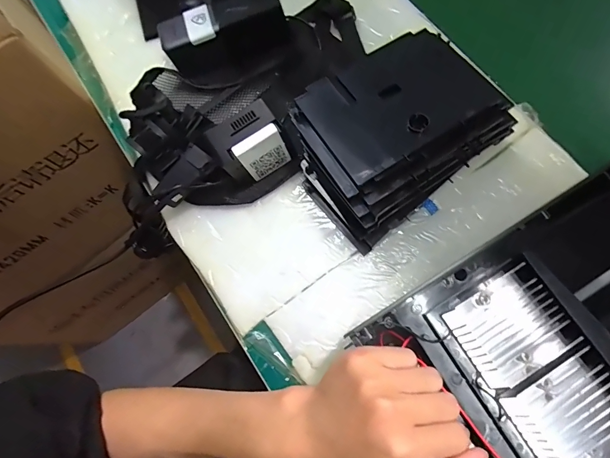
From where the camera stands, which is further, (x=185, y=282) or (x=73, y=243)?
(x=185, y=282)

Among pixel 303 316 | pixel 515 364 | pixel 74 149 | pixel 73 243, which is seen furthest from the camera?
pixel 73 243

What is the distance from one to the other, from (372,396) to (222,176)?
0.294m

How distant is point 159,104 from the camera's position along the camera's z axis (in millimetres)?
426

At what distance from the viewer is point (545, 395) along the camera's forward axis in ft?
0.800

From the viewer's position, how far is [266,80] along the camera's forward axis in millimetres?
462

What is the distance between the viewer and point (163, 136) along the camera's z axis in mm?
411

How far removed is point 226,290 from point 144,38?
38.1cm

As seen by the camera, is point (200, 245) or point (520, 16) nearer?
point (200, 245)

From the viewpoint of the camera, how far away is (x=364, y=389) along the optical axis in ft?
0.678

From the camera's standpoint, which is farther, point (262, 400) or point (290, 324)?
point (290, 324)

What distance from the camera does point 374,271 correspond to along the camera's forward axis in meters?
0.388

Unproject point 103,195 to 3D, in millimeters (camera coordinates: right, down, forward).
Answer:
(-360, -61, 680)

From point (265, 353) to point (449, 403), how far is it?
225 millimetres

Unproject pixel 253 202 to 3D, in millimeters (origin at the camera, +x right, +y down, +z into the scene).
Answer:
(-59, -32, 431)

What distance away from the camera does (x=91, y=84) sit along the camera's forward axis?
0.520m

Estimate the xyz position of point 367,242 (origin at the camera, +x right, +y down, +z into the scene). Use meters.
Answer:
(0.070, 0.015, 0.385)

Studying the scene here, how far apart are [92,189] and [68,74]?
199 millimetres

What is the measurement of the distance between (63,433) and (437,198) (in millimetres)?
395

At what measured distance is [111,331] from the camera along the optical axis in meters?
1.176

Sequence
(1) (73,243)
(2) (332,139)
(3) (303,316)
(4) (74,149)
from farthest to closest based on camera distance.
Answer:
(1) (73,243)
(4) (74,149)
(3) (303,316)
(2) (332,139)

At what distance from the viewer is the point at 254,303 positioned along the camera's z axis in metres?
0.405

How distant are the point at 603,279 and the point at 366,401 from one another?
314 millimetres
